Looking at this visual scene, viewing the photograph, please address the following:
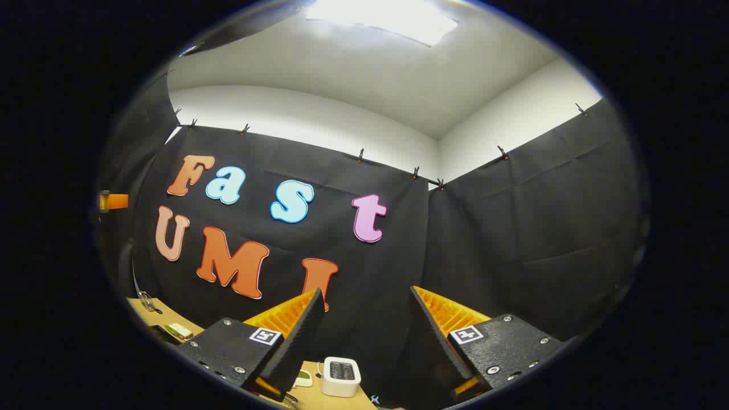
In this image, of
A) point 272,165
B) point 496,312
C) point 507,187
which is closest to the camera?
point 496,312

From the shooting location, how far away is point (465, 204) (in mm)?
854

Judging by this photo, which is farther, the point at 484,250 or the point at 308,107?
the point at 308,107

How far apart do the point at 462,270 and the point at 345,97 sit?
230.6 cm

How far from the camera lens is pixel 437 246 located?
0.926m

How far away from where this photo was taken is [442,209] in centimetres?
100.9

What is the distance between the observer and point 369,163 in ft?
3.325

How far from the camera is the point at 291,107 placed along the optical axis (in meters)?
1.619

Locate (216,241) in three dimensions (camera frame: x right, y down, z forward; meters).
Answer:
(-0.655, 0.160, 0.588)

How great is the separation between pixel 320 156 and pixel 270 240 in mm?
558

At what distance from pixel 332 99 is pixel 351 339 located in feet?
8.332

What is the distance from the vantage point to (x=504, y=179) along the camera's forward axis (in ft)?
2.134

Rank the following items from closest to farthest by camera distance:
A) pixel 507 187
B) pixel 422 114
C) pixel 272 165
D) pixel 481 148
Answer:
pixel 507 187, pixel 272 165, pixel 481 148, pixel 422 114

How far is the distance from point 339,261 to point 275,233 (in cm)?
31.0

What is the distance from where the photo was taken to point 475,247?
27.33 inches

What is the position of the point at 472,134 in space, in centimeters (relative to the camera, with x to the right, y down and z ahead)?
(115.5, -92.6, 157.2)

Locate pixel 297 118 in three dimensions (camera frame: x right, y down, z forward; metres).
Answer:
(-0.728, -1.098, 1.610)

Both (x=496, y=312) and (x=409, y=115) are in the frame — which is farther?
(x=409, y=115)

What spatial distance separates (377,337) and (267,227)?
778 millimetres

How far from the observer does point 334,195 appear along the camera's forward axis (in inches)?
34.06

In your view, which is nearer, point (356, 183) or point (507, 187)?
point (507, 187)

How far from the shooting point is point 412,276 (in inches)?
33.02

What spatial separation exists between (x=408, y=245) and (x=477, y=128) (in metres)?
1.664
